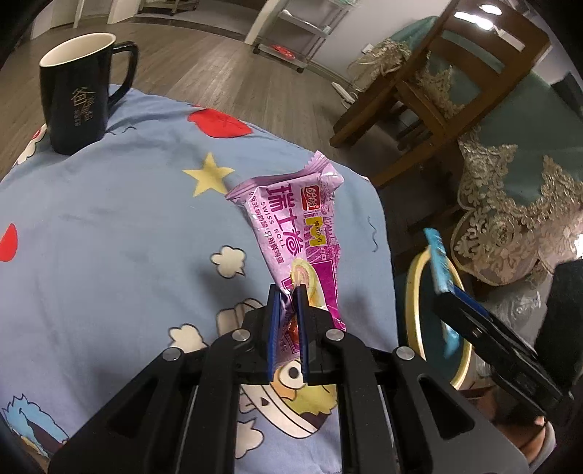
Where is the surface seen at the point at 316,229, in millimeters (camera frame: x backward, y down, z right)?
(-124, -5, 15)

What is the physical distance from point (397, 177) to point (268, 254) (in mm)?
572

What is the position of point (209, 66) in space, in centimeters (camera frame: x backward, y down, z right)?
(-72.5, -75.8, -34.8)

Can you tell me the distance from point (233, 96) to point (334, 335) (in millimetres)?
856

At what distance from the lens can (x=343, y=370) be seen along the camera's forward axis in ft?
0.200

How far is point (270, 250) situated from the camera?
11.4cm

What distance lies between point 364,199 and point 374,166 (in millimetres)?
760

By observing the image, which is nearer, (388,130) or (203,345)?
(203,345)

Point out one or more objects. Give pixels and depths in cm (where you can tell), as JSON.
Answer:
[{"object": "blister pack", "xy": [439, 255], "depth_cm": 13.3}, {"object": "wooden chair", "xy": [430, 91], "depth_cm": 46.9}, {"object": "blue cartoon cloth", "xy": [109, 226], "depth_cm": 14.5}, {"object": "lace-edged tablecloth", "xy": [510, 204]}, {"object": "round bin", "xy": [412, 292], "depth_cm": 25.8}, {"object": "black mug", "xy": [78, 91]}]

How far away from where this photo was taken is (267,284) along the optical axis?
202 millimetres

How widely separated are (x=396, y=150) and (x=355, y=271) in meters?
1.341

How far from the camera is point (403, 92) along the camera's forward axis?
1.744ft

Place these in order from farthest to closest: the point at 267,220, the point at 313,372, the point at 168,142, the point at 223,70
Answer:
the point at 223,70, the point at 168,142, the point at 267,220, the point at 313,372

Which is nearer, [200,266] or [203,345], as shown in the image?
[203,345]

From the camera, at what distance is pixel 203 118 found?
233mm

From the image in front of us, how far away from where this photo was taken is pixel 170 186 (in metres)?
0.190

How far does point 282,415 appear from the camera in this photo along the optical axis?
15.0 cm

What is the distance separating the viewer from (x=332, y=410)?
168 millimetres
